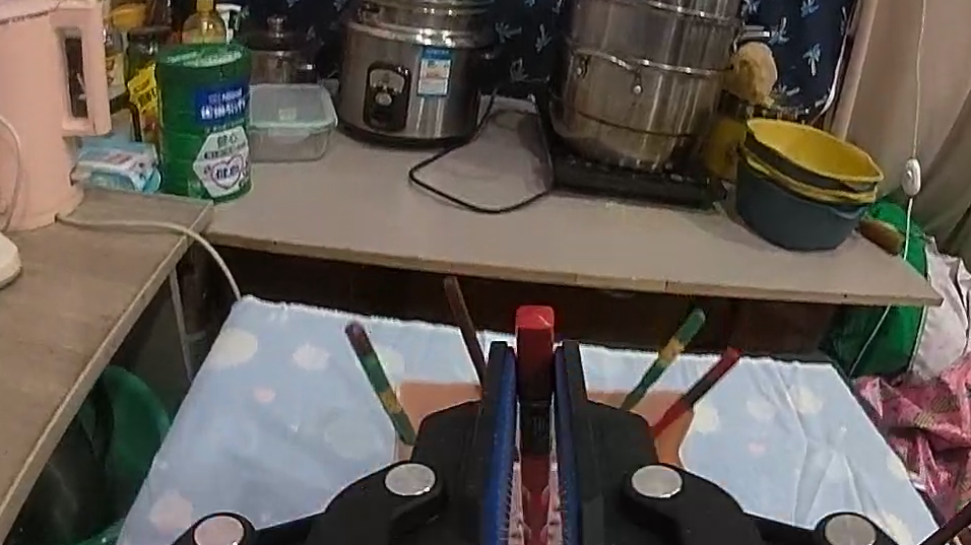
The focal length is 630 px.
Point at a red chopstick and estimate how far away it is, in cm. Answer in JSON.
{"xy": [535, 350], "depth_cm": 10.9}
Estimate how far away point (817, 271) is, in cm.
84.6
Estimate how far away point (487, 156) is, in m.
1.009
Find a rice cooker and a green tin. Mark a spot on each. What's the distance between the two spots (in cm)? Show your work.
Rice cooker: at (411, 66), depth ≈ 91.1 cm
Green tin: at (205, 122), depth ≈ 66.6 cm
Offset in the image plane ≈ 23.2 cm
Depth offset = 91.1 − 66.6 = 24.5 cm
Total distance = √(offset in the image plane² + depth offset²) = √(23.2² + 24.5²) = 33.7 cm
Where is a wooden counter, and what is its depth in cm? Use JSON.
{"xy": [25, 350], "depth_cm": 38.6}
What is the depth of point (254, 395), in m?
0.472
